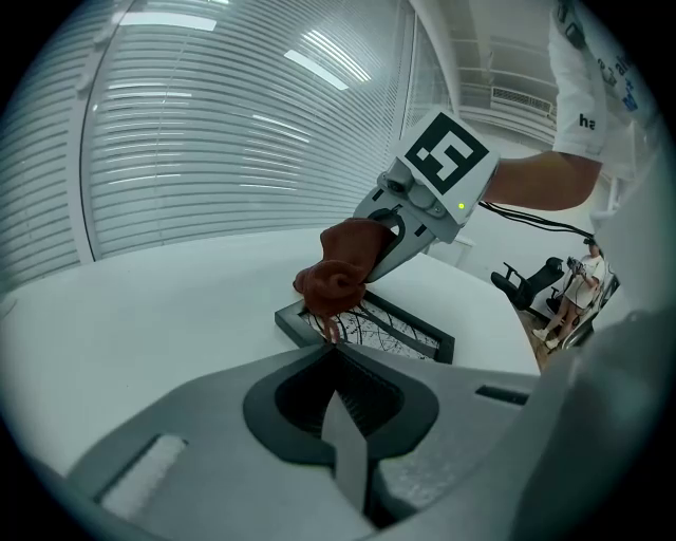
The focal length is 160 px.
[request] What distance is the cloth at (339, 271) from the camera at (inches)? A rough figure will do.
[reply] About 6 in from the camera.
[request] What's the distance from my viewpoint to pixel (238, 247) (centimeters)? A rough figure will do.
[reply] About 28 cm from the camera.
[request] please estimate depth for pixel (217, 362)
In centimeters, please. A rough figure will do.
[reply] About 9 cm from the camera.
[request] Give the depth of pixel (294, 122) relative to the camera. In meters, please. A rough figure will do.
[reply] Approximately 0.32 m.
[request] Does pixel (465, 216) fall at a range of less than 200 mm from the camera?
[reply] yes
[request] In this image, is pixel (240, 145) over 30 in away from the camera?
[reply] no
